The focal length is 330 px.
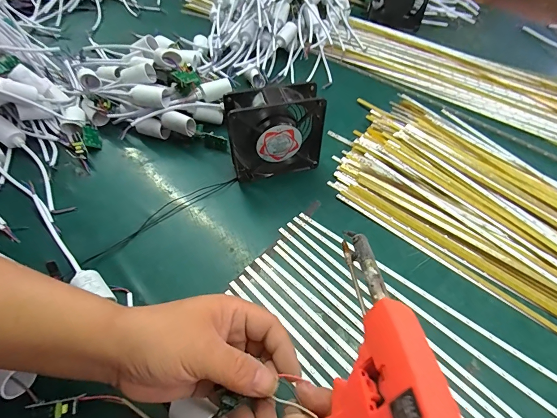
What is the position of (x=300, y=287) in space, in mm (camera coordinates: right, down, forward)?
(26, 89, 374)

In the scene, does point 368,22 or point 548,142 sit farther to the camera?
point 368,22

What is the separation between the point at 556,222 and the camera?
376 mm

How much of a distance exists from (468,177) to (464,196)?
1.25 inches

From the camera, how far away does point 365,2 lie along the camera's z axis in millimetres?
837

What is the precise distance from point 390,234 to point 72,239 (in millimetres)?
392

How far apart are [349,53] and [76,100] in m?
0.503

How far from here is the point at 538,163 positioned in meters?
0.492

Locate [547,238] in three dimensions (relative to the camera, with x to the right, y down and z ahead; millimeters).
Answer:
(319, 35, 371)

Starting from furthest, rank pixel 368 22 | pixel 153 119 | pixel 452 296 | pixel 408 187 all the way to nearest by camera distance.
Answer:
pixel 368 22 > pixel 153 119 > pixel 408 187 > pixel 452 296

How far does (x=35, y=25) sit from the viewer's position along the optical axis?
73.5 cm

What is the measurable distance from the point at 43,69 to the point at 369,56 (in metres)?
0.589

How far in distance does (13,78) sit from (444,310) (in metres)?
0.643

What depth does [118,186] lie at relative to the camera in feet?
1.565

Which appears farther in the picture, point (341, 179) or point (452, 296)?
point (341, 179)

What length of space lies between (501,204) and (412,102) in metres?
0.240

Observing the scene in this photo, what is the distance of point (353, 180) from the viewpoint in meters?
0.464

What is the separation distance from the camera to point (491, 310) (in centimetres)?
35.5

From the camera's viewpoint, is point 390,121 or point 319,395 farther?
point 390,121

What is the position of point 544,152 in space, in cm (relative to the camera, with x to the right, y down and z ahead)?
(42.8, -9.1, 50.6)

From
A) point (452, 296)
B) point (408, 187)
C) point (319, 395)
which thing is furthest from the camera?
point (408, 187)

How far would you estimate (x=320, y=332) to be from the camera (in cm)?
34.0

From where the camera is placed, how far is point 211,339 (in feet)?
0.724
